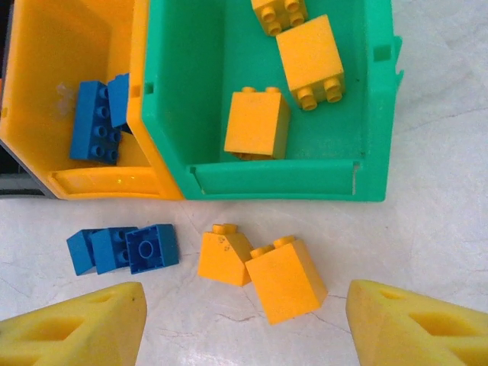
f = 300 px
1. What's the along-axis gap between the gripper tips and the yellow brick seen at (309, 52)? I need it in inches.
4.8 inches
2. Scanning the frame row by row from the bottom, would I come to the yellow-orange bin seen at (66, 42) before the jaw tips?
no
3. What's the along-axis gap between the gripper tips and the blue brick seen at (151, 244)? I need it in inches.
4.3 inches
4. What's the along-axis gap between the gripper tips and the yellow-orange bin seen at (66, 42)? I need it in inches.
7.7 inches
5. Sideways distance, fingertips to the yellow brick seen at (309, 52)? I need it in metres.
right: 0.038 metres
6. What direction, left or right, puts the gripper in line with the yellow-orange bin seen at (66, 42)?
left
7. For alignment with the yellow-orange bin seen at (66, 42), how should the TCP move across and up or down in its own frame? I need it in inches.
left: 5.6 inches, then up: 2.7 inches
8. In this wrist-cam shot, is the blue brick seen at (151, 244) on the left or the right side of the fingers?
left
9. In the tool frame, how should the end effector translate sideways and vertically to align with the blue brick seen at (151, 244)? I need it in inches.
left: 2.7 inches, then down: 2.5 inches
